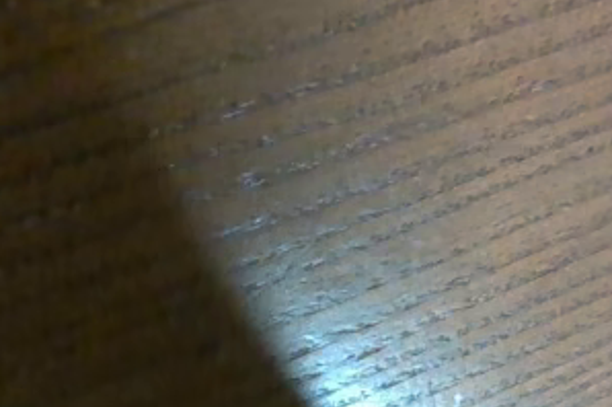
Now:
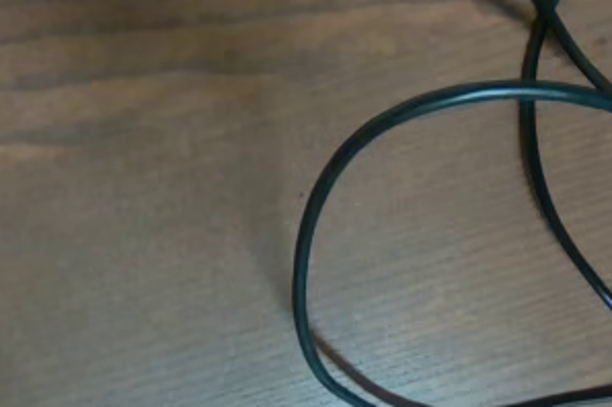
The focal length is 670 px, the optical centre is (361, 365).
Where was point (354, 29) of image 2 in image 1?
out of view
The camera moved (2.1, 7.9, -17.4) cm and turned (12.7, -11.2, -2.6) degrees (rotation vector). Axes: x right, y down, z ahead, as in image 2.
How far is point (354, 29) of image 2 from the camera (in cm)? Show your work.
Same point in image 1: out of view, so can't triangulate
Depth ≈ 24.7 cm
